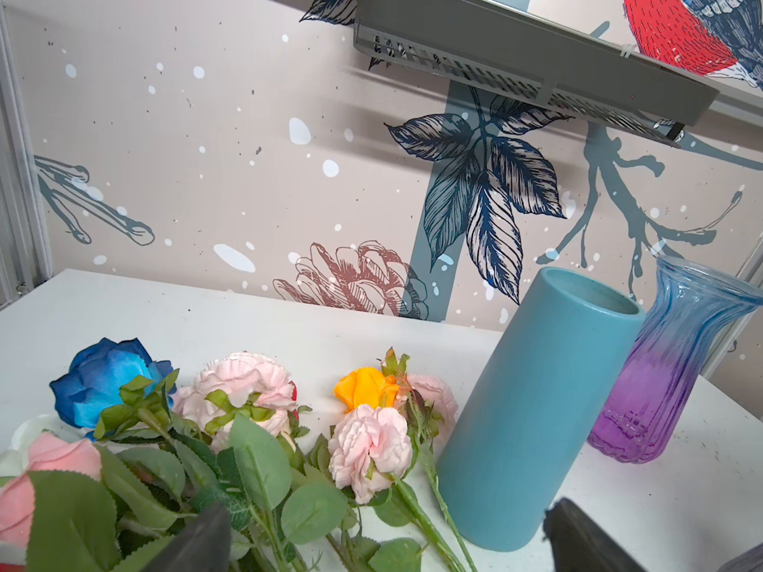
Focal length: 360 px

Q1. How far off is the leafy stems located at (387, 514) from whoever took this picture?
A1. About 12in

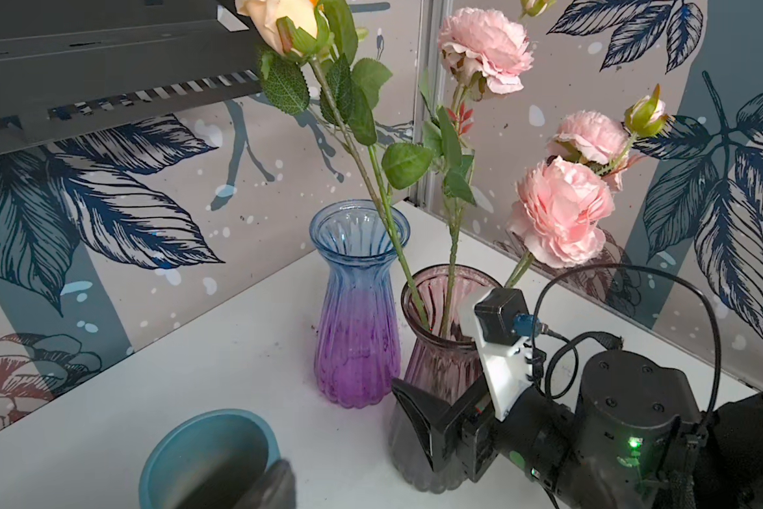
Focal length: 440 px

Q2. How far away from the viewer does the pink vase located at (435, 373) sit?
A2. About 17in

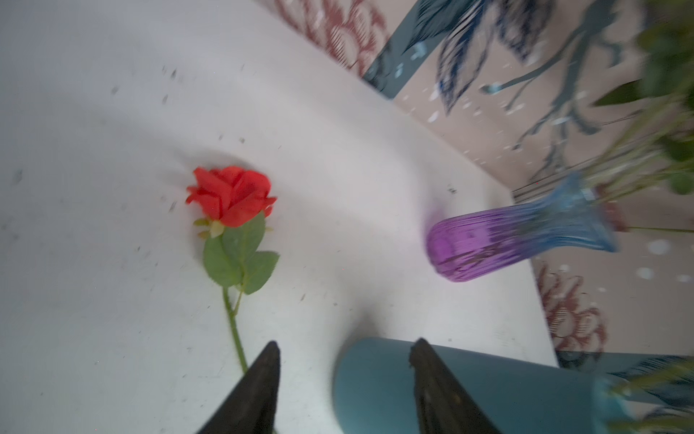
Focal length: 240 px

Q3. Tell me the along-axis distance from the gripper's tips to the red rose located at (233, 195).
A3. About 6in

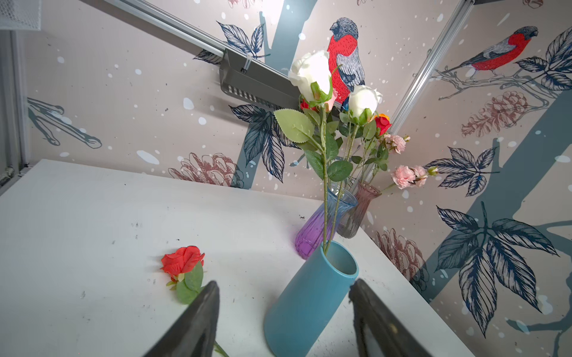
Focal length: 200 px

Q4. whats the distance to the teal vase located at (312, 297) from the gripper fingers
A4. About 11in

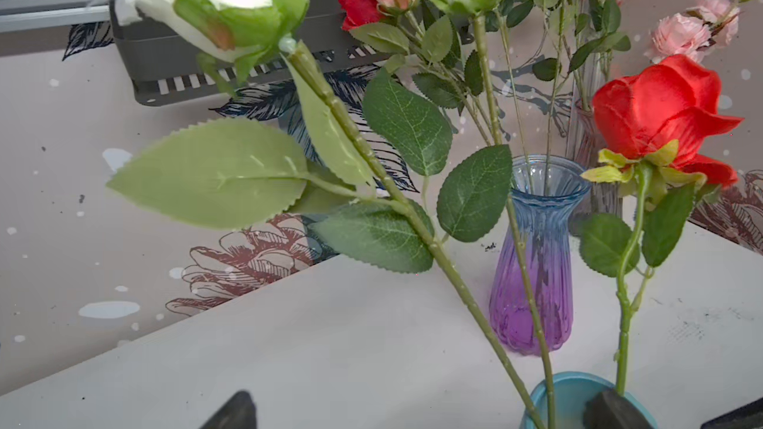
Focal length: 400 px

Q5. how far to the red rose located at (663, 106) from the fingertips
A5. About 8in

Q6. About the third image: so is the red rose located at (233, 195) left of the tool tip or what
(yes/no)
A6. Yes

